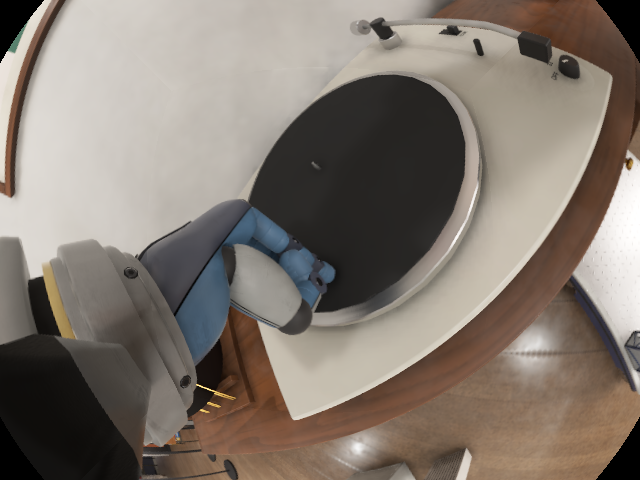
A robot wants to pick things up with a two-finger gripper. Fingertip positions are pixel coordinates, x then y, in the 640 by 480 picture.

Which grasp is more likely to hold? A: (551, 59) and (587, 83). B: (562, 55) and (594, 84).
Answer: A

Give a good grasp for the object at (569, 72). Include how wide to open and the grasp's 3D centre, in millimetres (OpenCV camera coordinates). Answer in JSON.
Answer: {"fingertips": [[547, 63], [589, 78]], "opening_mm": 45, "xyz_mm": [218, -149, 55]}

